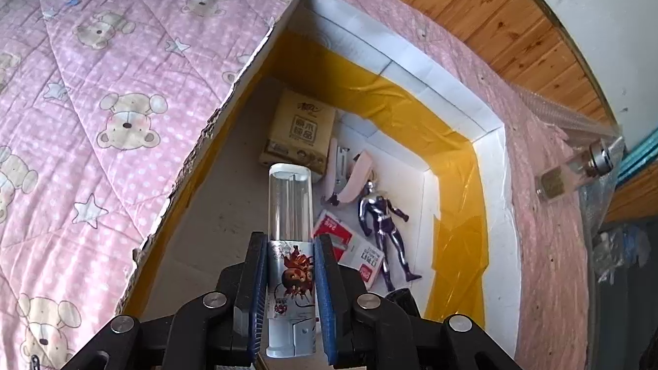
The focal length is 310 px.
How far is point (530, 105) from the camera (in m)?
0.615
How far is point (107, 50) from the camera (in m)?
0.246
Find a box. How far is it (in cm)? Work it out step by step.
Position in the image: (298, 136)
Endpoints: (271, 124), (328, 143)
Size in the image = sqrt((328 - 271)^2 + (143 - 124)^2) = 60 px
True size: about 5.3 cm
Depth = focal length * true size / size in the image = 310 * 5.3 / 60 = 27.4 cm
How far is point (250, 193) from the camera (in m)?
0.244
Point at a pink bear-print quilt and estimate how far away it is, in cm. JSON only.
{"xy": [55, 103], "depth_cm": 20.6}
